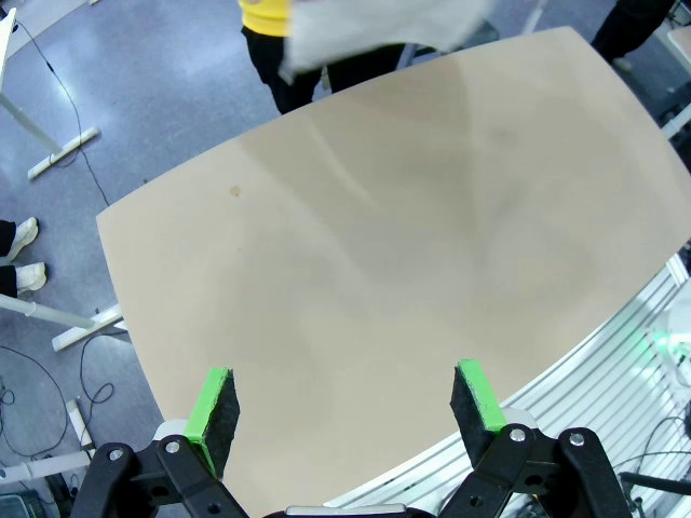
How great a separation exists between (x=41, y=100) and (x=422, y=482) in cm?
275.4

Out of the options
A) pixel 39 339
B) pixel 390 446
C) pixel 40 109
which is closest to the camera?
pixel 390 446

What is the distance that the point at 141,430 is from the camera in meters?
1.305

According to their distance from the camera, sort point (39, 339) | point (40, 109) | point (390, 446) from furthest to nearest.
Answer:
point (40, 109), point (39, 339), point (390, 446)

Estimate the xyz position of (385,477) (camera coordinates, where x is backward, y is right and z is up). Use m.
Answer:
(-0.619, 0.074, -0.372)

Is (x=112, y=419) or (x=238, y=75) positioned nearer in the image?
(x=112, y=419)

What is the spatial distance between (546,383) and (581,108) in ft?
1.908

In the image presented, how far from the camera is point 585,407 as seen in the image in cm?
65.5

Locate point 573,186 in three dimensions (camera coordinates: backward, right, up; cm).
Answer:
(-63.6, 43.0, 15.0)

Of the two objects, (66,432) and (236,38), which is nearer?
(66,432)

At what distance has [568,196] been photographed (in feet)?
2.064

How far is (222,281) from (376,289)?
0.234 metres

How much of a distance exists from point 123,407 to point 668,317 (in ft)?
5.975

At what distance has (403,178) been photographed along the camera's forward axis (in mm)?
631

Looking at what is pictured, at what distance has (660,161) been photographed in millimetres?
665

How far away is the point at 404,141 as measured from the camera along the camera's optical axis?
0.651m

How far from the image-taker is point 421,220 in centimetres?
61.2

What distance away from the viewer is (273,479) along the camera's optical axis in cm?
50.3

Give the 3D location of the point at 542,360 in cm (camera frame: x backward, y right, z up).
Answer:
(-55.1, 31.3, -14.9)

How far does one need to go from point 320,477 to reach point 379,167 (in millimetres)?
494

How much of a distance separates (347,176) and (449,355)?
327mm

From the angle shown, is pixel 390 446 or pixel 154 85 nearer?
pixel 390 446

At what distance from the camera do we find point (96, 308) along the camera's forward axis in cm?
145.0
